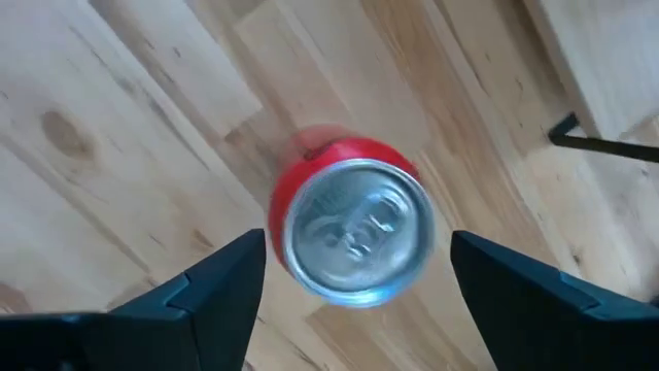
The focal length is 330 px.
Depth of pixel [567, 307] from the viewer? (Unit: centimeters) Roughly 6.1 centimeters
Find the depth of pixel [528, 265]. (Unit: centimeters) Roughly 7.8 centimeters
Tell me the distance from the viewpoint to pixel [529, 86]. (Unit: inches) Roughly 9.6 inches
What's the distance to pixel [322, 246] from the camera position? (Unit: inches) Roughly 5.3 inches
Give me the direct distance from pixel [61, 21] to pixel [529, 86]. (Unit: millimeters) Roughly 306 millimeters
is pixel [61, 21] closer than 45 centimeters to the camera Yes
